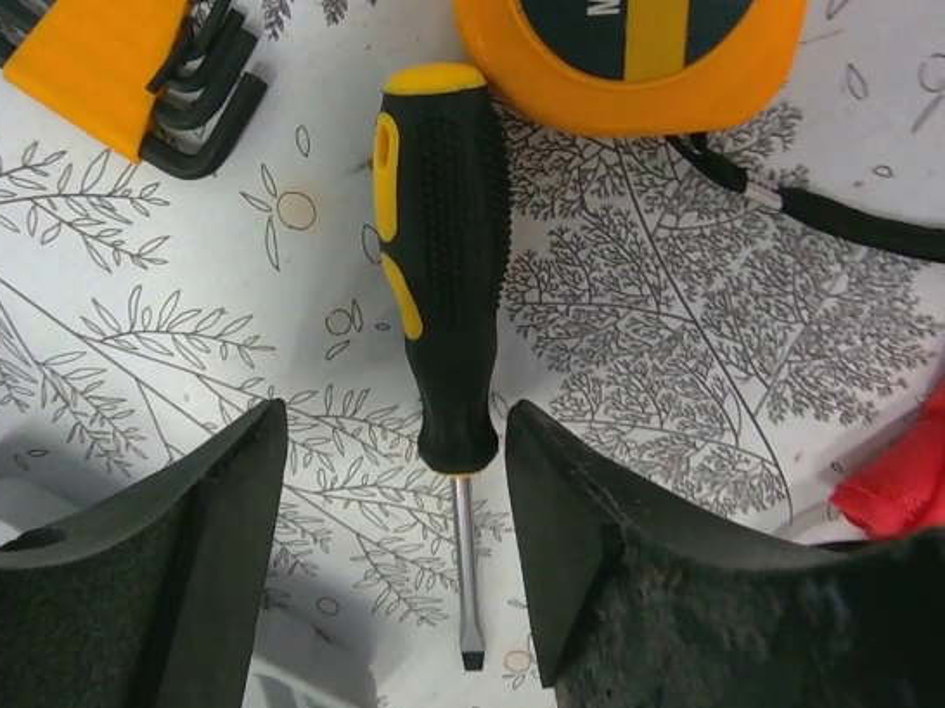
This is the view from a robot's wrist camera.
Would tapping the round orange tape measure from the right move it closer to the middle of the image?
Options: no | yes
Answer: yes
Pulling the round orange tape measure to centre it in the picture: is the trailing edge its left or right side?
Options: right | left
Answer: right
